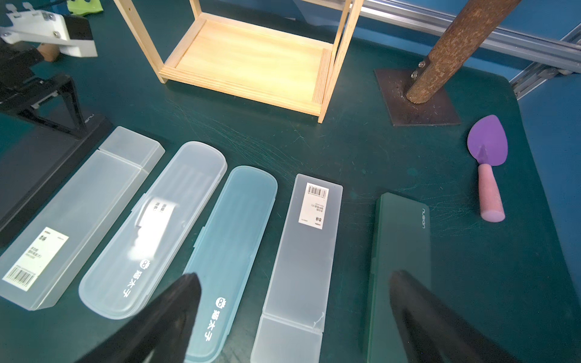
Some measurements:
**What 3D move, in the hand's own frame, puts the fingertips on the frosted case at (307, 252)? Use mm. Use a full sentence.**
Shift 21 mm to the right, 118 mm down and 132 mm forward.

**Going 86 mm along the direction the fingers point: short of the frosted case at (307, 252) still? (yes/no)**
yes

